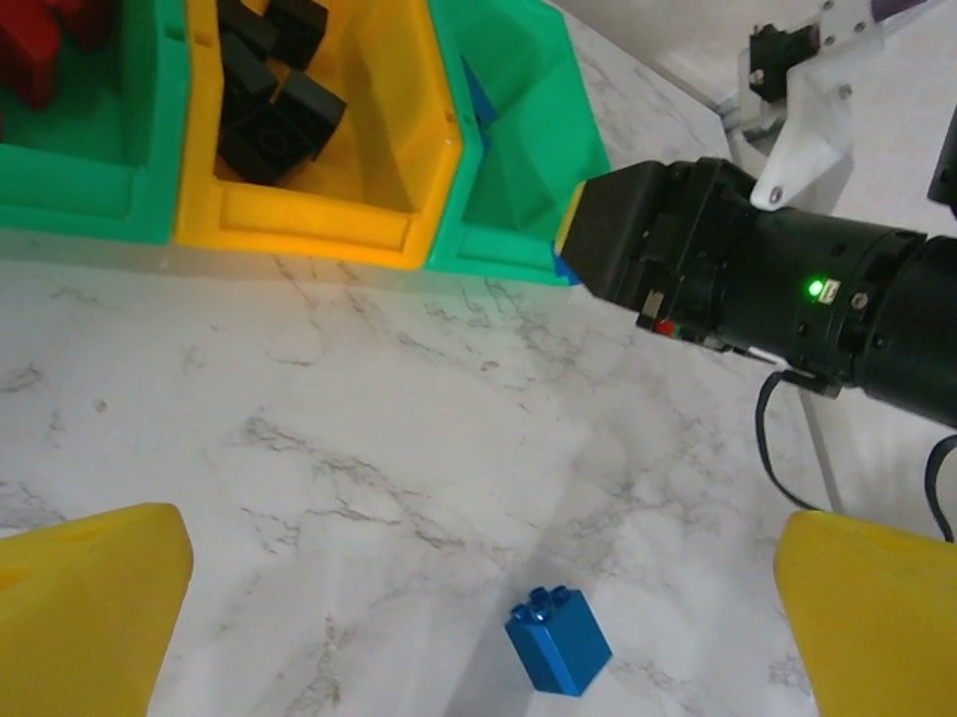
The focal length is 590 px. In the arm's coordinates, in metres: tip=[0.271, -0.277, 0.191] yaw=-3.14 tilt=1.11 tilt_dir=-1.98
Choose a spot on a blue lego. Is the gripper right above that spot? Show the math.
Blue lego: at (554, 631)
Where the gripper would land: (193, 588)
Error right in the picture ~ 0.160 m
Error up in the picture ~ -0.011 m
Picture right, in the arm's axes = (cos(yaw), sin(yaw)) = (cos(-3.14), sin(-3.14)) = (-1.000, -0.002)
Picture up, in the arm's axes = (-sin(yaw), cos(yaw)) = (0.002, -1.000)
Move = error right * picture right + error up * picture up = 0.160 * (-1.000, -0.002) + (-0.011) * (0.002, -1.000) = (-0.160, 0.011) m
Target = tip + move = (0.271, -0.277) + (-0.160, 0.011) = (0.111, -0.266) m
Length of the move = sqrt((-0.160)**2 + 0.011**2) = 0.160 m
Lined up (within 0.02 m)? 0.160 >= 0.02, so no
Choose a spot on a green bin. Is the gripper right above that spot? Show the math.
Green bin: at (513, 190)
Where the gripper would land: (193, 588)
Error right in the picture ~ 0.154 m
Error up in the picture ~ 0.271 m
Picture right, in the arm's axes = (cos(yaw), sin(yaw)) = (cos(-3.14), sin(-3.14)) = (-1.000, -0.002)
Picture up, in the arm's axes = (-sin(yaw), cos(yaw)) = (0.002, -1.000)
Move = error right * picture right + error up * picture up = 0.154 * (-1.000, -0.002) + 0.271 * (0.002, -1.000) = (-0.153, -0.271) m
Target = tip + move = (0.271, -0.277) + (-0.153, -0.271) = (0.118, -0.548) m
Length of the move = sqrt((-0.153)**2 + (-0.271)**2) = 0.311 m
Lined up (within 0.02 m)? 0.311 >= 0.02, so no
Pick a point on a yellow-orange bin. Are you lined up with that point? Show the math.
Yellow-orange bin: at (413, 156)
Where the gripper would land: (193, 588)
Error right in the picture ~ 0.049 m
Error up in the picture ~ 0.208 m
Picture right, in the arm's axes = (cos(yaw), sin(yaw)) = (cos(-3.14), sin(-3.14)) = (-1.000, -0.002)
Picture up, in the arm's axes = (-sin(yaw), cos(yaw)) = (0.002, -1.000)
Move = error right * picture right + error up * picture up = 0.049 * (-1.000, -0.002) + 0.208 * (0.002, -1.000) = (-0.049, -0.208) m
Target = tip + move = (0.271, -0.277) + (-0.049, -0.208) = (0.222, -0.485) m
Length of the move = sqrt((-0.049)**2 + (-0.208)**2) = 0.214 m
Lined up (within 0.02 m)? 0.214 >= 0.02, so no
